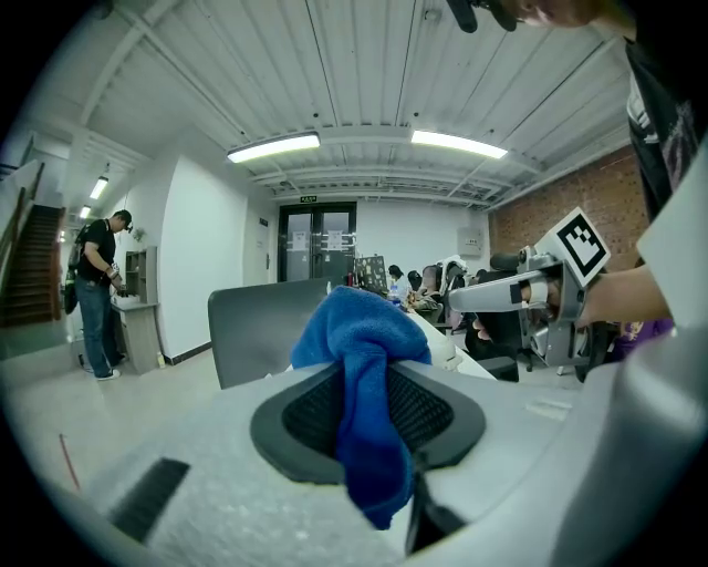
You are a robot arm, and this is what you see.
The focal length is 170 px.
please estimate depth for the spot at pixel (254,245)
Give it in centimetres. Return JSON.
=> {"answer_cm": 288.0}
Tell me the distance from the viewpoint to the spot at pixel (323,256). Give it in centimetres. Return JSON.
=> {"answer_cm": 376.7}
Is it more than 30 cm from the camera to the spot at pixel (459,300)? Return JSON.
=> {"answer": false}
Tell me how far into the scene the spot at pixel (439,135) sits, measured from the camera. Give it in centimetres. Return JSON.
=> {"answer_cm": 134.8}
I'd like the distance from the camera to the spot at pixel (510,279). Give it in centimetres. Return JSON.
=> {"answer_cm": 12.4}
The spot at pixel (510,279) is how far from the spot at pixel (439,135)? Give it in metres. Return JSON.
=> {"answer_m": 2.086}
